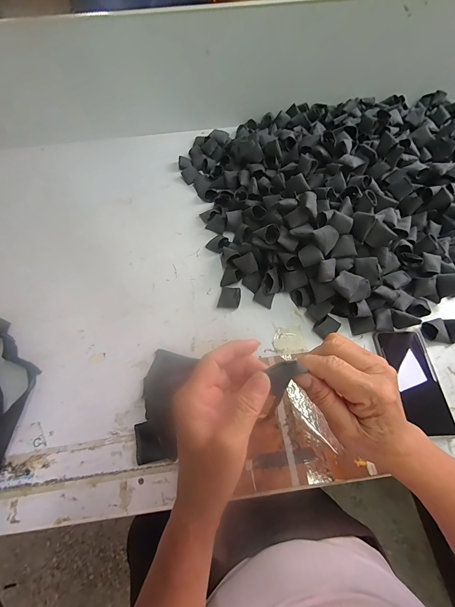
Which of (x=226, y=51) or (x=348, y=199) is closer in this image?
(x=348, y=199)

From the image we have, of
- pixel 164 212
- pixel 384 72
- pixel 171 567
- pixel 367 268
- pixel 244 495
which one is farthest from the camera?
pixel 384 72

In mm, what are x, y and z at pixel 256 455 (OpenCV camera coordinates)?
(40, 210, 393)

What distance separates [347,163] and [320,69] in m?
0.408

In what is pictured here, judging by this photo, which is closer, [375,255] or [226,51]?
[375,255]

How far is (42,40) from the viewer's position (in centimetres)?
67.8

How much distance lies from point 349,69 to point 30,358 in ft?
3.335

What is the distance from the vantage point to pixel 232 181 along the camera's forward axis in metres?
0.660

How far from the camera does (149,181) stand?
2.315 ft

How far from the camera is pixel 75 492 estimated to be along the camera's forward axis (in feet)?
1.280

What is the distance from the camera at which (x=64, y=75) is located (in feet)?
2.396

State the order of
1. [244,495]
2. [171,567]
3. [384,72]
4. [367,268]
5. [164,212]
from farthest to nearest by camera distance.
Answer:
[384,72] → [164,212] → [367,268] → [244,495] → [171,567]

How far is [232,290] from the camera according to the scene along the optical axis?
1.726ft

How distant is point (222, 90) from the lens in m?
0.772

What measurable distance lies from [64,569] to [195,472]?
1193 mm

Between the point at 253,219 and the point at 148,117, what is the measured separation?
52.2cm

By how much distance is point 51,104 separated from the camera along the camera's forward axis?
831 mm

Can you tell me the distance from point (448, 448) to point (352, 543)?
0.616ft

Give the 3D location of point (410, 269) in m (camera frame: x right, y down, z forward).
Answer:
(0.336, -0.062, 0.522)

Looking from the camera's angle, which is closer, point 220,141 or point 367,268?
point 367,268

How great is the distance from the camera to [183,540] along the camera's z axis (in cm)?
19.6

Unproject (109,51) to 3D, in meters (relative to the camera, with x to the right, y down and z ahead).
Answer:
(-0.297, -0.632, 0.715)

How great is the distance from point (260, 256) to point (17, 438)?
479mm
